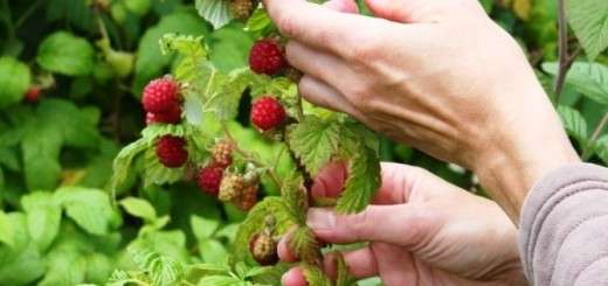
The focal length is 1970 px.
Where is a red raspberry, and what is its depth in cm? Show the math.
Pixel: (160, 96)
Edges: (144, 109), (177, 83)
Size in pixels = √((177 − 144)² + (109 − 83)²) = 42 px
Real size ≈ 1.9 cm
Depth = focal length × real size ÷ size in pixels = 1970 × 1.9 ÷ 42 = 89.1 cm
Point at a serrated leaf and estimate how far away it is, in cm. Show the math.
Pixel: (358, 173)
Edges: (357, 132), (358, 211)
Size in pixels = √((358 − 357)² + (211 − 132)²) = 79 px
Real size ≈ 3.7 cm
Depth = focal length × real size ÷ size in pixels = 1970 × 3.7 ÷ 79 = 92.3 cm
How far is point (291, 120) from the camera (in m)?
0.920
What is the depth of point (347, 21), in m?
0.868
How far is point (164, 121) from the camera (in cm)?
92.7
